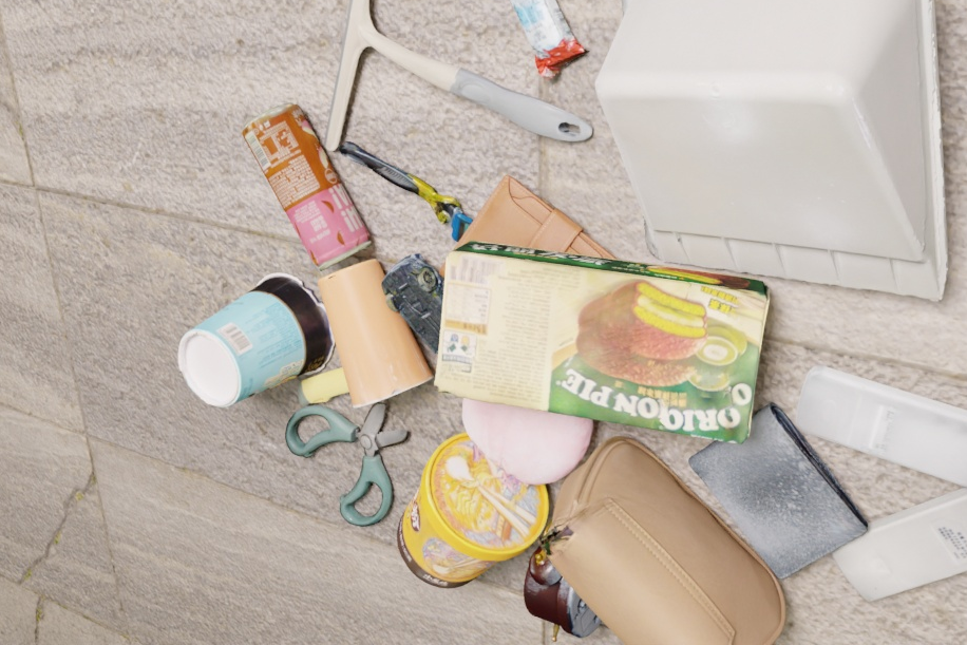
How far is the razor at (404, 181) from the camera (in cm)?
84.3
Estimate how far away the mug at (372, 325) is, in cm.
89.1
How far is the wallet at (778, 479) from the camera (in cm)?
76.8
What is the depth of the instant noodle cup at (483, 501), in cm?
89.1
